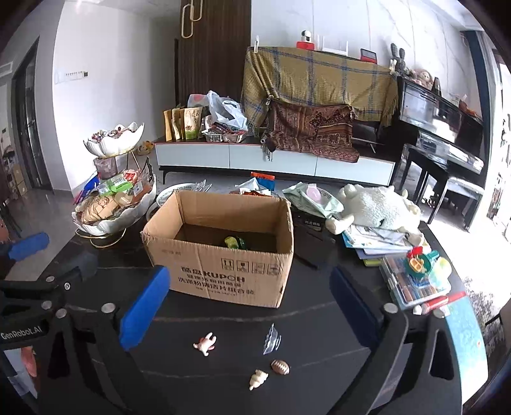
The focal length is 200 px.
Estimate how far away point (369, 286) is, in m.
0.36
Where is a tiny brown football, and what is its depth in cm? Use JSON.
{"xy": [280, 367], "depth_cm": 22.1}
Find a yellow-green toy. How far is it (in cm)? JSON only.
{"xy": [235, 243], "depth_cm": 39.1}
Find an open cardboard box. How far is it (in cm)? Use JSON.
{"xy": [224, 275], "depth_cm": 28.7}
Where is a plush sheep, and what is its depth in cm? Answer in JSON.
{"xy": [380, 207], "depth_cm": 43.7}
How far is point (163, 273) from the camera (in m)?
0.10
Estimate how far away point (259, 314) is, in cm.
32.2
